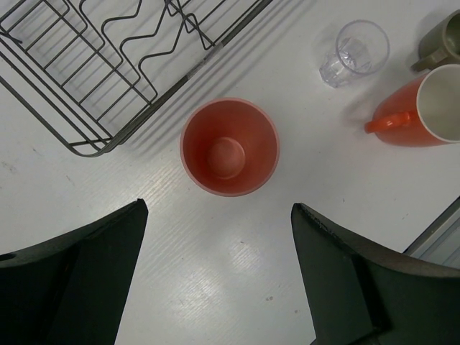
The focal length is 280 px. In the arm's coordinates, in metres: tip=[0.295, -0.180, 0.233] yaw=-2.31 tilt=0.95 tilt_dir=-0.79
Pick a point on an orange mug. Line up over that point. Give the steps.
Orange mug: pixel (419, 116)
Going straight down, the gripper lands at: (213, 198)
Offset right in the image: about 0.209 m
Offset up in the image: about 0.087 m
Image right, in the arm's axes = (cos(yaw), sin(yaw)) = (cos(-2.31), sin(-2.31)) = (-0.674, -0.739)
Image up, in the arm's axes = (-sin(yaw), cos(yaw)) = (0.739, -0.674)
Move = offset right * image right + offset up * image up = 0.209 * (-0.674, -0.739) + 0.087 * (0.739, -0.674) = (-0.077, -0.213) m
Target = tip + move = (0.295, -0.180) + (-0.077, -0.213) = (0.218, -0.393) m
Distance to move = sqrt((-0.077)^2 + (-0.213)^2) = 0.226 m
Lined up already (within 0.02 m)? 0.226 >= 0.02, so no
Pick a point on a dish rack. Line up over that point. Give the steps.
Dish rack: pixel (104, 61)
Going straight down, the gripper lands at: (213, 198)
Offset right in the image: about -0.143 m
Offset up in the image: about 0.177 m
Image right, in the arm's axes = (cos(yaw), sin(yaw)) = (cos(-2.31), sin(-2.31)) = (-0.674, -0.739)
Image up, in the arm's axes = (-sin(yaw), cos(yaw)) = (0.739, -0.674)
Move = offset right * image right + offset up * image up = -0.143 * (-0.674, -0.739) + 0.177 * (0.739, -0.674) = (0.227, -0.014) m
Target = tip + move = (0.295, -0.180) + (0.227, -0.014) = (0.522, -0.194) m
Distance to move = sqrt(0.227^2 + (-0.014)^2) = 0.227 m
Lined up already (within 0.02 m)? 0.227 >= 0.02, so no
